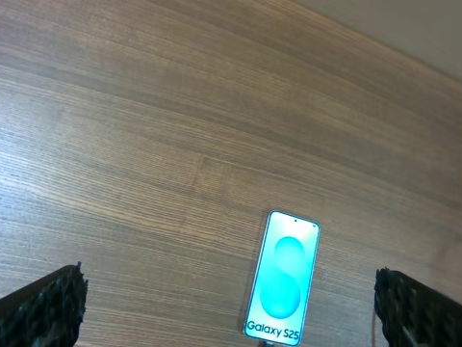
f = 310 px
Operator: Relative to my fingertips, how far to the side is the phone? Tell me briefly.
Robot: Lining my fingers up with the phone takes a sideways move of 0.063 m right.
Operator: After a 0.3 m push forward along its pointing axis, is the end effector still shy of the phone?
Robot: no
